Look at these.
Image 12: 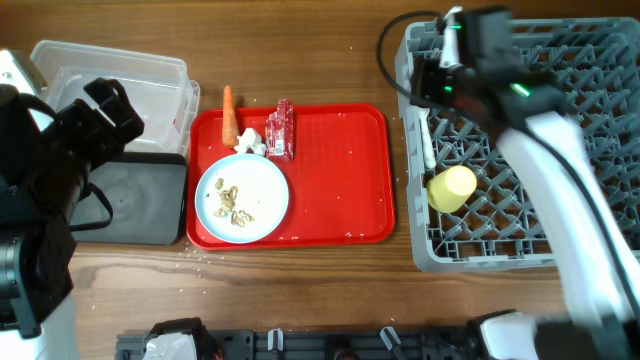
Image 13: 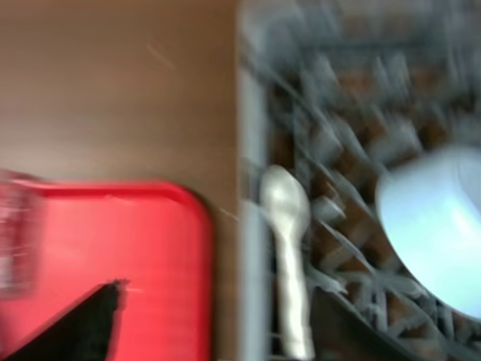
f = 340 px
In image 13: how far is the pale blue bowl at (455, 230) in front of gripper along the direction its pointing ~10.4 centimeters
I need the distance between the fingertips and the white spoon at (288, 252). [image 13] ~21.9 centimeters
